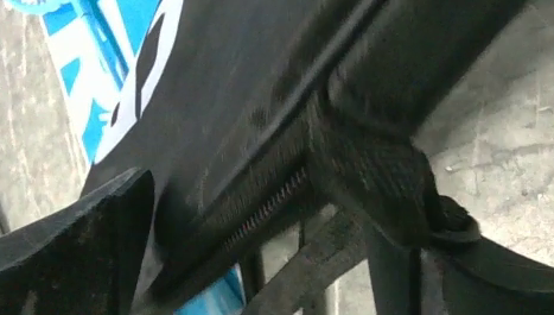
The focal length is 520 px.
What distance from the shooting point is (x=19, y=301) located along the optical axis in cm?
7.7

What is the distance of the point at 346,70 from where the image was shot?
0.102 metres

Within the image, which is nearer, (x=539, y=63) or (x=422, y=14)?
(x=422, y=14)

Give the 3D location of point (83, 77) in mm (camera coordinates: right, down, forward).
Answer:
(-148, -61, 390)

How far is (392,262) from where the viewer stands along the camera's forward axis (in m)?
0.112

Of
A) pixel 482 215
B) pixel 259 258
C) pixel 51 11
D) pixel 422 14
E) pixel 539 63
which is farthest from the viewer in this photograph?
pixel 51 11

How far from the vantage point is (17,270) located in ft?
0.262

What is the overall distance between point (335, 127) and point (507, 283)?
4.8 cm

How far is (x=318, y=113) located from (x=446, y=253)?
37 mm

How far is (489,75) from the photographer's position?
0.679 ft

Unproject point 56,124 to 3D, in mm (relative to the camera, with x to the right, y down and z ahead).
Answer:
(-208, -32, 482)

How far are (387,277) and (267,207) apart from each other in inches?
1.22

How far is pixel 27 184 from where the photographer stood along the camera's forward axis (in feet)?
1.849

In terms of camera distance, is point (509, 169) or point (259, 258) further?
point (259, 258)

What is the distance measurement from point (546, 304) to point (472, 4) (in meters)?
0.061

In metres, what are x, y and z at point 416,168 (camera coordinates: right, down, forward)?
(0.028, 0.002, 0.104)

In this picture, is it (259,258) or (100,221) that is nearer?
(100,221)

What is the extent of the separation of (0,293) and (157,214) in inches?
3.30

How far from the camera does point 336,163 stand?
10.4 centimetres

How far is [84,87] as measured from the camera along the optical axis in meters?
0.391

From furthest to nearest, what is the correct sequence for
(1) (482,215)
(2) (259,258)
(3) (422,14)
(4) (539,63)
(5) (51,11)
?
(5) (51,11) > (2) (259,258) > (1) (482,215) > (4) (539,63) > (3) (422,14)

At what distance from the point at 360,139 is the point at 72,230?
5.9 cm

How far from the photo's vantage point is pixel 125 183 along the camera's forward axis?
0.437ft
